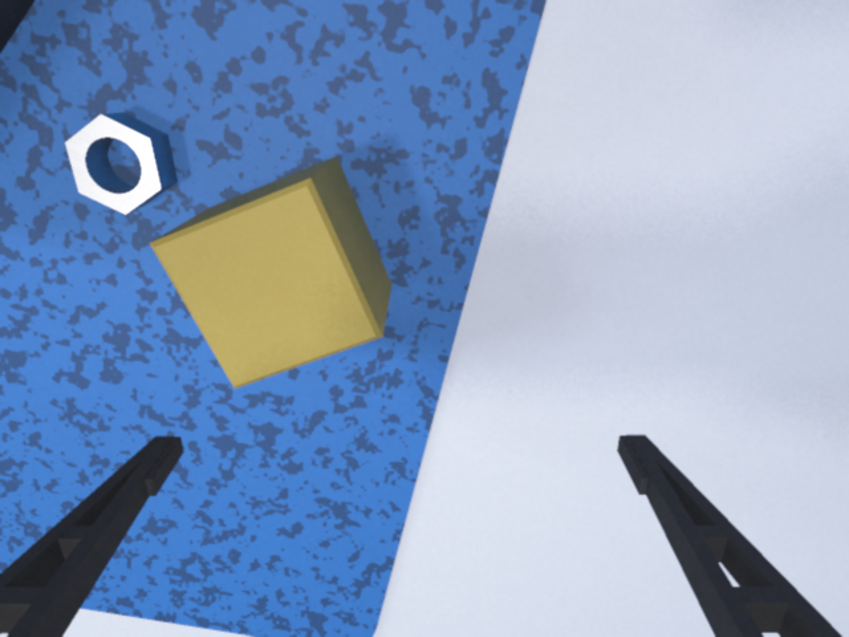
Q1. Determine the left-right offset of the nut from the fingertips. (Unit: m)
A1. left 0.072 m

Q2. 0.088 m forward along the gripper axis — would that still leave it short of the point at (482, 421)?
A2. no

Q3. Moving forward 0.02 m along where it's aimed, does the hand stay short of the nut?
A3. yes

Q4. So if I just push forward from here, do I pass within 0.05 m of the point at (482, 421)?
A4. yes

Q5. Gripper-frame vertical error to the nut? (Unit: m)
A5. up 0.052 m

